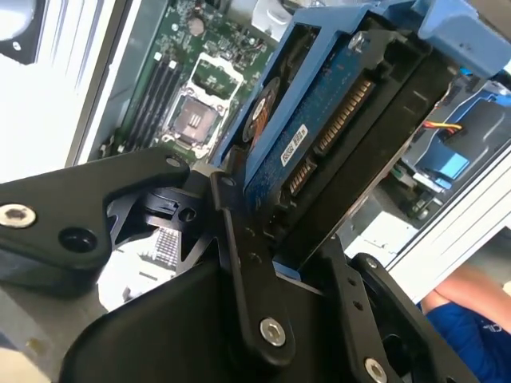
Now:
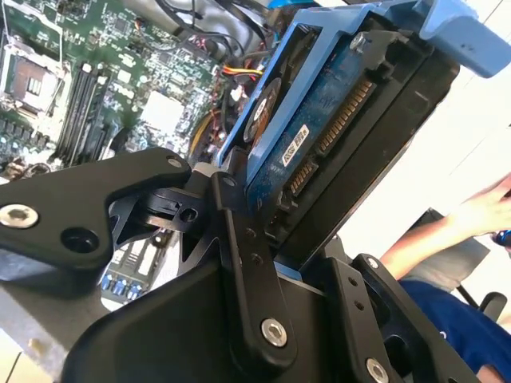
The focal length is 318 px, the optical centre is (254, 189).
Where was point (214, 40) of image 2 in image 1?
hidden
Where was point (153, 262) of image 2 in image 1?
hidden
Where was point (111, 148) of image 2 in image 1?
hidden
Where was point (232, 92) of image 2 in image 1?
hidden
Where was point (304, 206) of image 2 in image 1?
moved
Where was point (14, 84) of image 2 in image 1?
[177, 118]
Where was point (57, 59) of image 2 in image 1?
[220, 98]
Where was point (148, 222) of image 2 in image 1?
on the gripper
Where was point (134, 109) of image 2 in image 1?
hidden
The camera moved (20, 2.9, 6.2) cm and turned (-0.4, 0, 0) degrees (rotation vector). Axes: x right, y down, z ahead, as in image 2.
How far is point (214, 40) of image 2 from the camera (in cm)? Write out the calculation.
In image 1: hidden, so can't triangulate
Depth ≈ 39.6 cm
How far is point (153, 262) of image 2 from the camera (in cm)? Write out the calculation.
In image 1: hidden, so can't triangulate
Depth ≈ 47.2 cm
